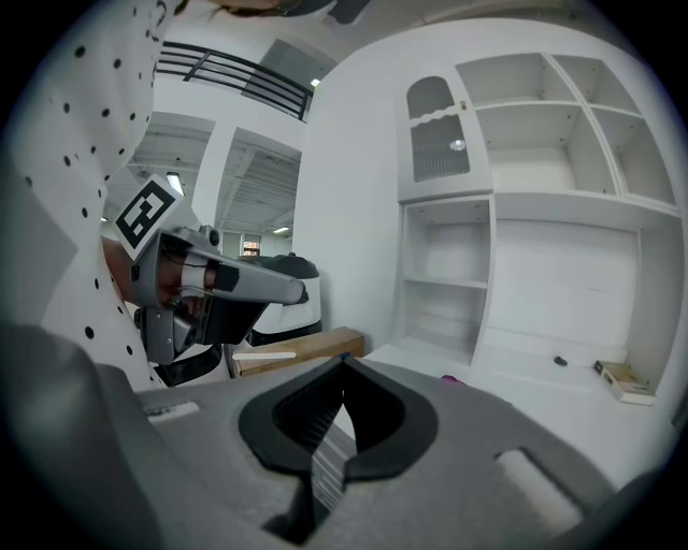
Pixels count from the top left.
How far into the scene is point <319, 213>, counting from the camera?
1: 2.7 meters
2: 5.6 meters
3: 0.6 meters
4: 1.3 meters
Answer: 4
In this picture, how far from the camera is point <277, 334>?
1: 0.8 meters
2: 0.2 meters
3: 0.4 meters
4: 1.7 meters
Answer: 1
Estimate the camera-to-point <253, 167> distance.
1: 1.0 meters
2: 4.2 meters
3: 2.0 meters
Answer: 3
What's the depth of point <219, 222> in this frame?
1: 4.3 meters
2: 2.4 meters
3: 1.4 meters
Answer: 1
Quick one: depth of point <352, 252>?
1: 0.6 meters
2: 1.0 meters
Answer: 2
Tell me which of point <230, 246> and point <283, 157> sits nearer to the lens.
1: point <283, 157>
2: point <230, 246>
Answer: 1
